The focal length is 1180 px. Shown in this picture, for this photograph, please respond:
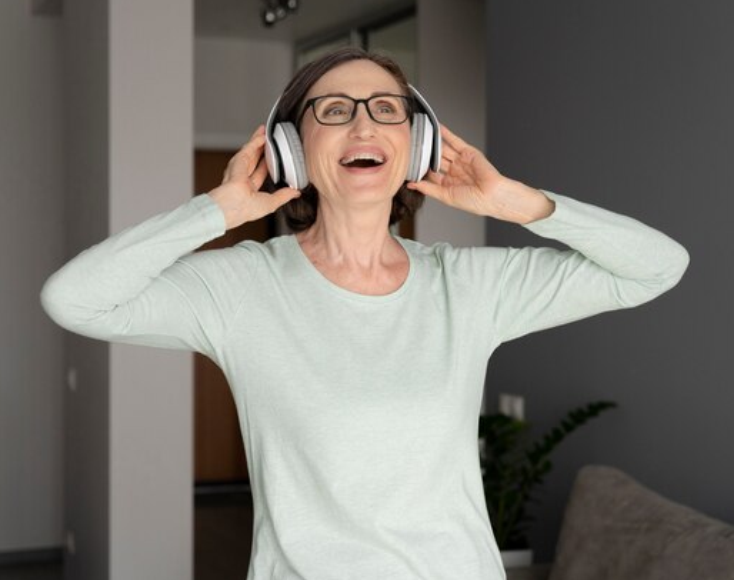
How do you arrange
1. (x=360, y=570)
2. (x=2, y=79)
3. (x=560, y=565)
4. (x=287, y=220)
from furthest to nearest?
(x=2, y=79) > (x=560, y=565) > (x=287, y=220) > (x=360, y=570)

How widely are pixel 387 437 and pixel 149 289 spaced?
329mm

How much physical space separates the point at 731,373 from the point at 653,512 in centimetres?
42

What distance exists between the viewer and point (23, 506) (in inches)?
237

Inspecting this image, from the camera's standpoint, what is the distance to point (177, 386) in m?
4.22

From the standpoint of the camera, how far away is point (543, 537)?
399cm

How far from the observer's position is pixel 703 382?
3.18 m

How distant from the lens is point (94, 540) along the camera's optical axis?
4.51 m

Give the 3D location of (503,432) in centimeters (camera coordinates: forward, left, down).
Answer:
(382, -44, 46)

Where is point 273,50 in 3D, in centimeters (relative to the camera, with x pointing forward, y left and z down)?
(752, 59, -152)

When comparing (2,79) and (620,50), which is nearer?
(620,50)

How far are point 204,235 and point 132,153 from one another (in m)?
2.83

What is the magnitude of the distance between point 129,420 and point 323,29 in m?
3.54

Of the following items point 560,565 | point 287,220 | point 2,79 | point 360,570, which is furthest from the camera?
point 2,79

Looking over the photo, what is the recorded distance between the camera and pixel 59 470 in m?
6.08

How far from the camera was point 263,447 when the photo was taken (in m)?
1.33

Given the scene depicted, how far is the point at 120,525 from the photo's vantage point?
4197 millimetres

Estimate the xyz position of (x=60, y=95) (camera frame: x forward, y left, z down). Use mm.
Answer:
(6036, 1562, -994)

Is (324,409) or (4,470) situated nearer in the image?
(324,409)

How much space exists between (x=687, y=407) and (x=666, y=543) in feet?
1.76

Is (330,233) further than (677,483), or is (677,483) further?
(677,483)

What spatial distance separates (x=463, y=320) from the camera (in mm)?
1429

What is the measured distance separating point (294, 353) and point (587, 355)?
2490 millimetres
